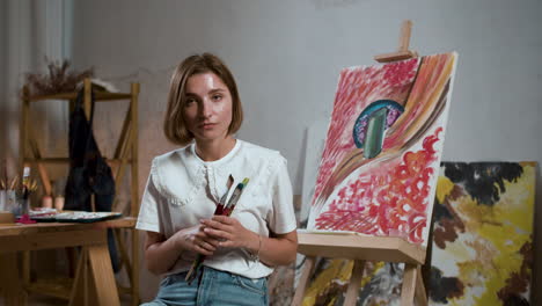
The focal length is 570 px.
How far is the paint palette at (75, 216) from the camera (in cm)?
194.6
